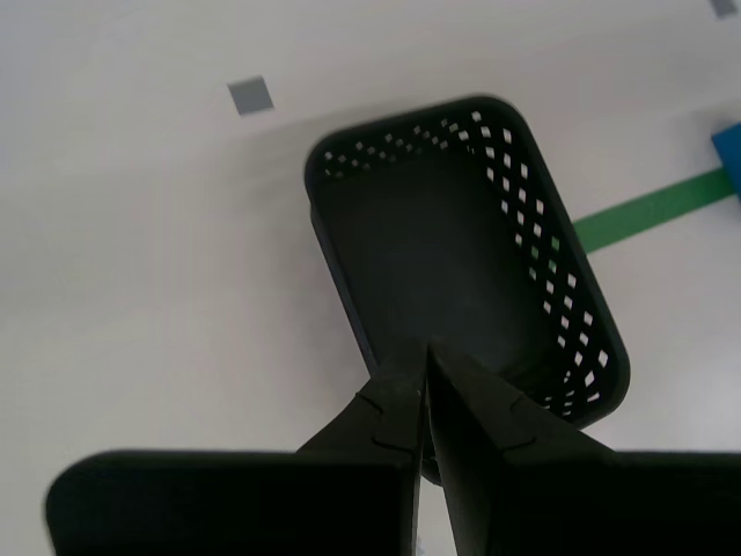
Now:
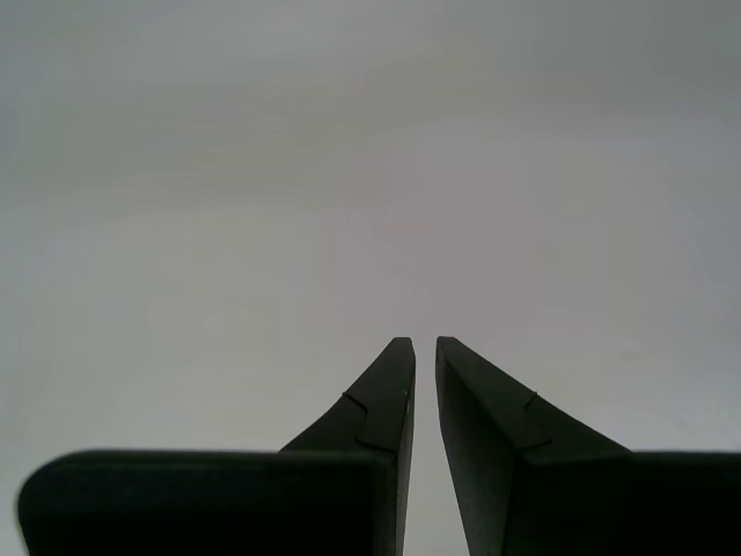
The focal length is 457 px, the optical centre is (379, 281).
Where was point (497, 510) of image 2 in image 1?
on the gripper
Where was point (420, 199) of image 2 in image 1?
[133, 314]
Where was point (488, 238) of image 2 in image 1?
[203, 337]
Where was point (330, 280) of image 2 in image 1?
[48, 410]
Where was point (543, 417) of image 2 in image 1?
on the gripper
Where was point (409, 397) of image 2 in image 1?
on the gripper
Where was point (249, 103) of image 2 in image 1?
out of view
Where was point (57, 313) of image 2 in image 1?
out of view
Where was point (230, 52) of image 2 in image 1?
out of view
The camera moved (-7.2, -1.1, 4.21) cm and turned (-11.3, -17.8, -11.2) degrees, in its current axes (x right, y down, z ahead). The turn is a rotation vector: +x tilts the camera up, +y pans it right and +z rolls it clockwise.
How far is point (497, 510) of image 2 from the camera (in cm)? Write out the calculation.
In image 1: it moves with the camera, so can't triangulate
Depth ≈ 6.5 cm
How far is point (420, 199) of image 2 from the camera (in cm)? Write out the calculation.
In image 1: (133, 314)
Lens distortion: small
Corrected for the turn = (133, 314) rotated by (11.3, 17.8, 11.2) degrees = (299, 194)
Shift in x = 299 - 420 = -121 px
Pixels from centre = 299 - 379 = -80 px
Depth = (focal length · move right - pixels from centre · move ahead) / shift = (457 · (-7.2) - (-80) · 4.21) / (-121) = (-3290.4 - (-336.8)) / (-121) = -2953.6 / (-121) = 24.4 cm
